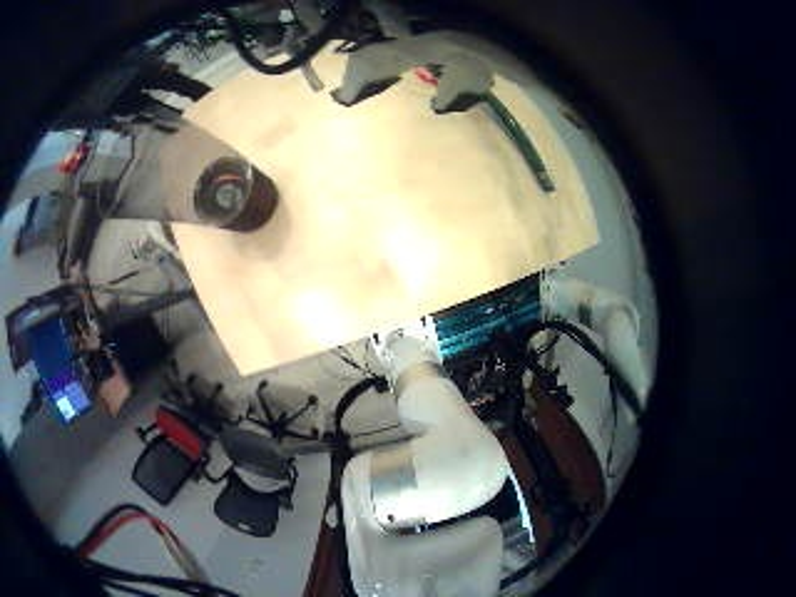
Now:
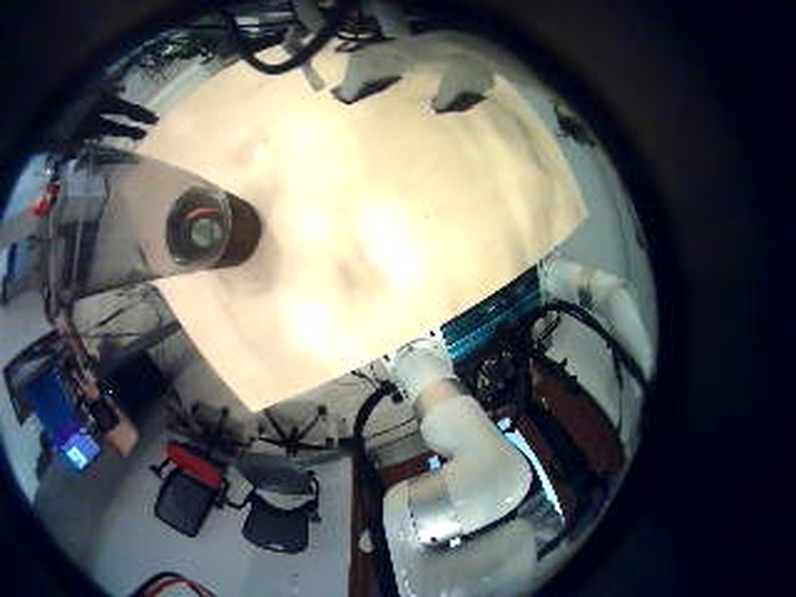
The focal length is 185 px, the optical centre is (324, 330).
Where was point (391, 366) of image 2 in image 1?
[380, 350]
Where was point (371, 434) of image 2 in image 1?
[355, 432]
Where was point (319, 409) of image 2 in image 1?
[310, 398]
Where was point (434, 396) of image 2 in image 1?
[414, 376]
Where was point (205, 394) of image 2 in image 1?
[202, 368]
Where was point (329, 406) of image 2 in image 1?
[321, 397]
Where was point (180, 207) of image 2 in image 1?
[210, 170]
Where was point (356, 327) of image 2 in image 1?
[351, 303]
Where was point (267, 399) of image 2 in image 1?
[258, 361]
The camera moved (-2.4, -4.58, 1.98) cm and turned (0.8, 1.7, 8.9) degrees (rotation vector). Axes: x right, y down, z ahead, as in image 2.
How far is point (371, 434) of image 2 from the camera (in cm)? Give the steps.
Match in image 1: (355, 432)
Lens distortion: too large to triangulate
Estimated depth ≈ 147.3 cm
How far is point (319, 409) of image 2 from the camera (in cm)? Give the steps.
Match in image 1: (310, 398)
Lens distortion: small
With the camera's turn undone = (310, 398) rotated by (-0.8, -1.7, -8.9) degrees = (315, 403)
Disparity in y = 403 − 409 = -6 px, too small to triangulate
Estimated depth ≈ 133.5 cm
